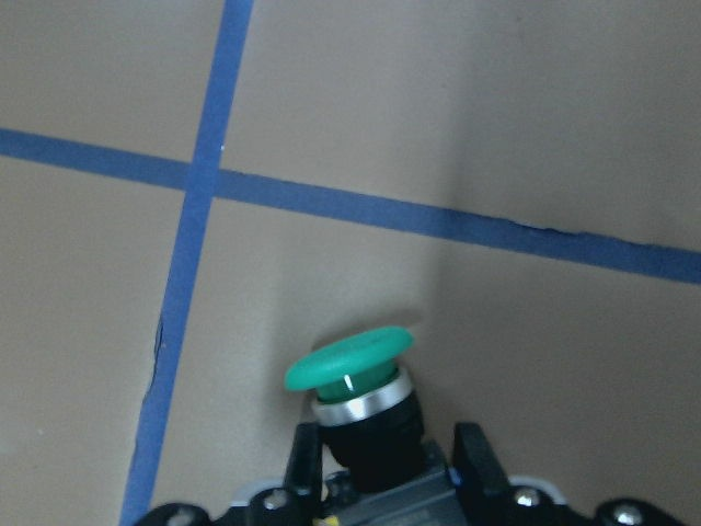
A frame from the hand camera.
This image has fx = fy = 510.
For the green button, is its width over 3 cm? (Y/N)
N
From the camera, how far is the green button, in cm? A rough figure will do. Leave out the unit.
14
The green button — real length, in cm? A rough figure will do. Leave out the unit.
3
